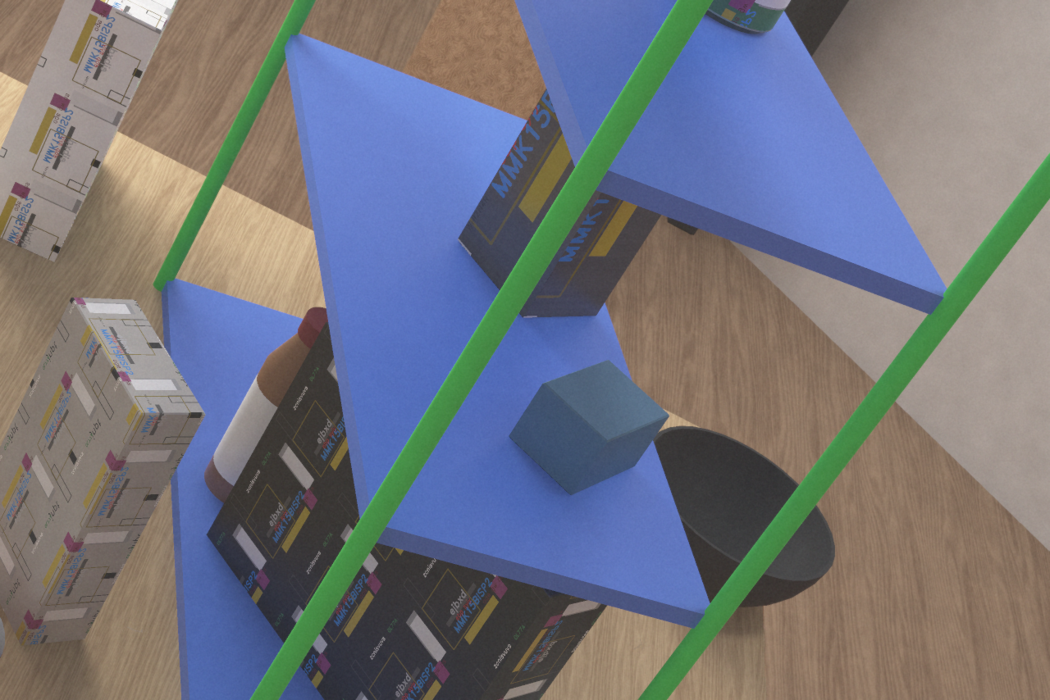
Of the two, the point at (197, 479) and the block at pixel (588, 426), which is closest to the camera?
The block at pixel (588, 426).
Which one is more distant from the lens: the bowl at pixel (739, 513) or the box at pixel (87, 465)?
The bowl.
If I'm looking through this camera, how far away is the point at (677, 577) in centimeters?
Roughly 100 centimetres.
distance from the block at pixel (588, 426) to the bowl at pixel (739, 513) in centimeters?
Roughly 51 centimetres.
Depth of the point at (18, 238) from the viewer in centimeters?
Roughly 133 centimetres.
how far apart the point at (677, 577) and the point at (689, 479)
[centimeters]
Roughly 48 centimetres.
